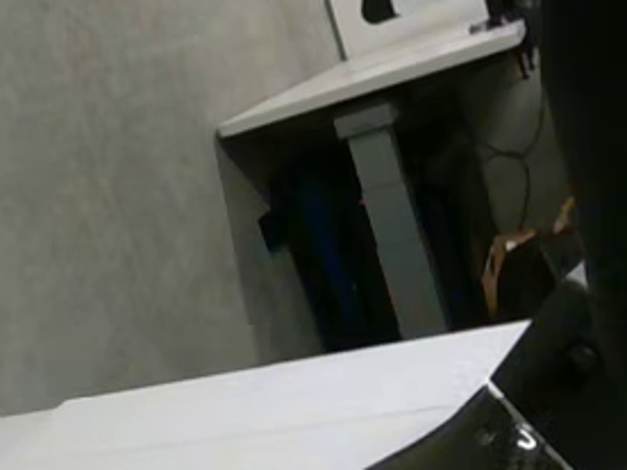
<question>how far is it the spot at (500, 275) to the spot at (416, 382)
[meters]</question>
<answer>about 1.533 m</answer>
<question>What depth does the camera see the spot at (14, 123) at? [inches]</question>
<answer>about 44.9 in</answer>
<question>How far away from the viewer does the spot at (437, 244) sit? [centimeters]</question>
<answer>about 206.1 cm</answer>
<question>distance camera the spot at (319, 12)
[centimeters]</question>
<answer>about 265.5 cm</answer>
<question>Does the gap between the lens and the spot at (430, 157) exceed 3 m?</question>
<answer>no</answer>
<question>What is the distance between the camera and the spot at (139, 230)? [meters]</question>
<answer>about 1.391 m</answer>
